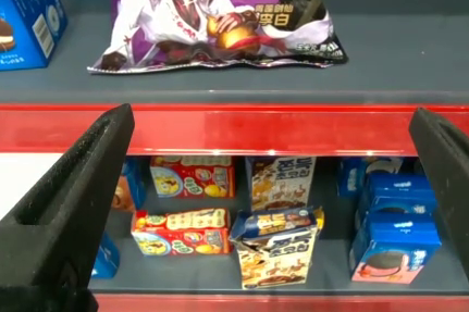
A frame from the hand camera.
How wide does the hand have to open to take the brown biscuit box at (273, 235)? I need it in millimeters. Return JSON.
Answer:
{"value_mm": 102}
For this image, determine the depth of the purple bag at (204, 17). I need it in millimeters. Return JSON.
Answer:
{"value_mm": 245}
